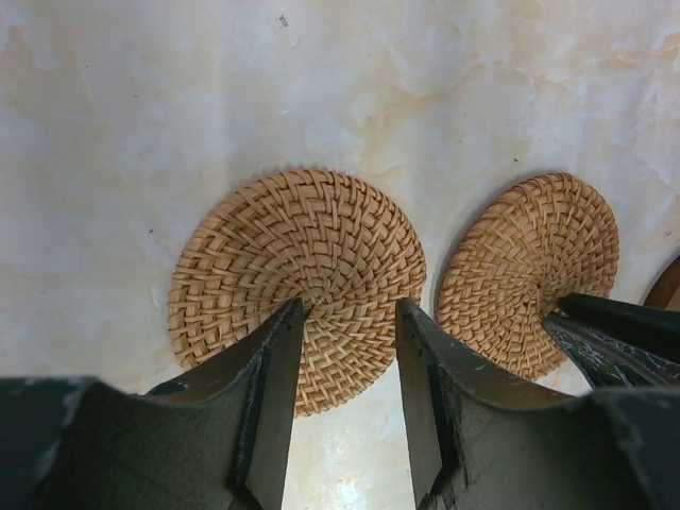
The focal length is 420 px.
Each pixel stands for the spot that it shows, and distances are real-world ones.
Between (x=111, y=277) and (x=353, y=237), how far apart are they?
0.083 metres

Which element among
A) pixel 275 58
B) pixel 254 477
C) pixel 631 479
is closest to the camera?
pixel 631 479

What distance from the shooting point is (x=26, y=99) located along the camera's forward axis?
11.2 cm

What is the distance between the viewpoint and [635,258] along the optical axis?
8.85 inches

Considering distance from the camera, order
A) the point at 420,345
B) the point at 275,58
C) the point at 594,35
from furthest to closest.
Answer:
1. the point at 594,35
2. the point at 275,58
3. the point at 420,345

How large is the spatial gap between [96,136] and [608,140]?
21.0 centimetres

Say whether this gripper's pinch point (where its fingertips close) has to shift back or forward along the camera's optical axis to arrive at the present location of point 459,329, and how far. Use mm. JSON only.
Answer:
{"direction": "forward", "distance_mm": 39}

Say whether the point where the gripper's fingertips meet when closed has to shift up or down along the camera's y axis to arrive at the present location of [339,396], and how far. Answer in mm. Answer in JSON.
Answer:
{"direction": "down", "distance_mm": 40}

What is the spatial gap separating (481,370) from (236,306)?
0.091 metres

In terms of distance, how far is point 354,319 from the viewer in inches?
6.50

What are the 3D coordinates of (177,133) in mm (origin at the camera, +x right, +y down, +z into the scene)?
(-52, -38, 128)

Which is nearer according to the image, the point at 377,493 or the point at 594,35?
the point at 594,35

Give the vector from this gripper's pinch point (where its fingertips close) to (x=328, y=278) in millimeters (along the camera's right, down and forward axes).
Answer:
(-7, -10, 6)

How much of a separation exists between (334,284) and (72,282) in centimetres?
8.6

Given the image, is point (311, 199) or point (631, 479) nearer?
point (631, 479)

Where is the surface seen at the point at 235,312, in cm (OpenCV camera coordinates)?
(-3.9, 2.0, 14.7)

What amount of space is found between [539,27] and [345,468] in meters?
0.208

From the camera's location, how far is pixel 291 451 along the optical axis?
0.591 feet

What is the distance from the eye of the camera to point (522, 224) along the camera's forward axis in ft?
0.595

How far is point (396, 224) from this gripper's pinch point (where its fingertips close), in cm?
3.8

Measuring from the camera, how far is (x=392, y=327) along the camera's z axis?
0.173 meters

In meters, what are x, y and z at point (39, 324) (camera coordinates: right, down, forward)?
(-0.097, 0.022, 0.130)

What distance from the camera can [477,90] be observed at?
0.160 m

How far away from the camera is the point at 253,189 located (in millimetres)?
138

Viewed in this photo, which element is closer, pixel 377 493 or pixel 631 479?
pixel 631 479

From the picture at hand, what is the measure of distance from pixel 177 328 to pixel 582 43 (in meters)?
0.196

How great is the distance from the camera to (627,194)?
208 mm
